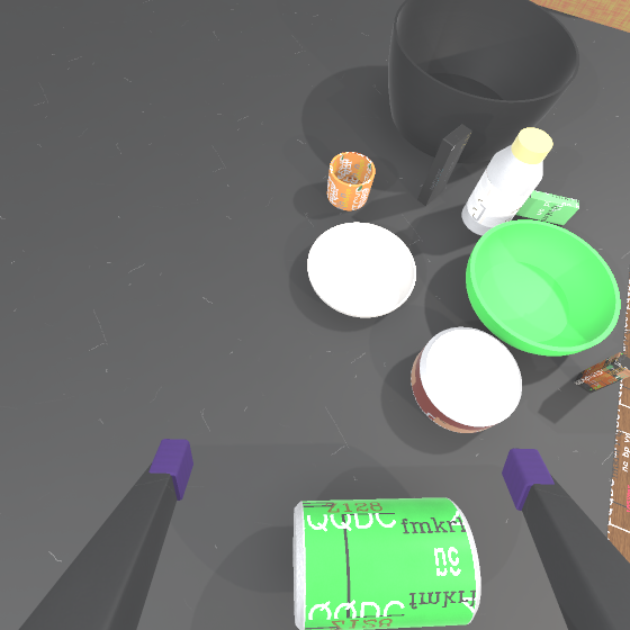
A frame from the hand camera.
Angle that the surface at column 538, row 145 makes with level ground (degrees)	0
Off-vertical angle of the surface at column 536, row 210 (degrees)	0
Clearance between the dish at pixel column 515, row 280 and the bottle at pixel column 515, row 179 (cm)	1.0
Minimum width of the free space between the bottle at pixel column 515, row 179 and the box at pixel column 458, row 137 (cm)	2.9
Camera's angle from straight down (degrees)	26
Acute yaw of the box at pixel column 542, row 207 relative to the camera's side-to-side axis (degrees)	12
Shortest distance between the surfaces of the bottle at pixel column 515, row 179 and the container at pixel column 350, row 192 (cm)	10.2
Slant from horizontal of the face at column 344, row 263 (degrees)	0
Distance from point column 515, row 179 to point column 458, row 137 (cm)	6.4
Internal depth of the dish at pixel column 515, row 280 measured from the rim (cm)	3.7
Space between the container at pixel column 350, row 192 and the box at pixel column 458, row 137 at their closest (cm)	5.3
